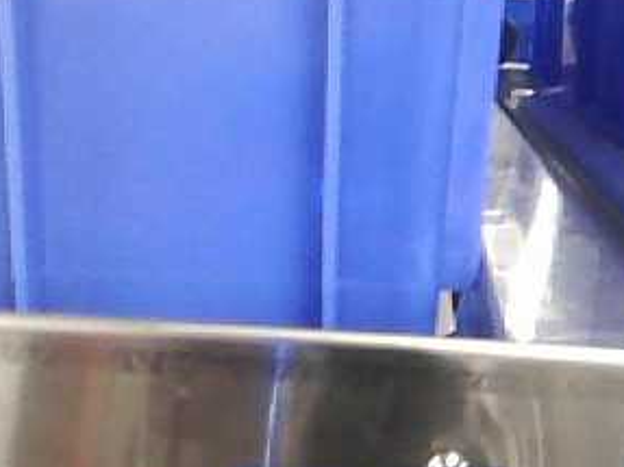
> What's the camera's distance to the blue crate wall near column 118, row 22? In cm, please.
22 centimeters
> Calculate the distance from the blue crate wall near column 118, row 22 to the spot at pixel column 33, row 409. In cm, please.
8 centimeters
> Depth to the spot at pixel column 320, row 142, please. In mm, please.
235 millimeters
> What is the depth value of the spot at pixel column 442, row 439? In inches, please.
9 inches
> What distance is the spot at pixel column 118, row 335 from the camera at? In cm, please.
21 centimeters
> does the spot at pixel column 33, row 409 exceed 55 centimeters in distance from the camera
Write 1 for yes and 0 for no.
0
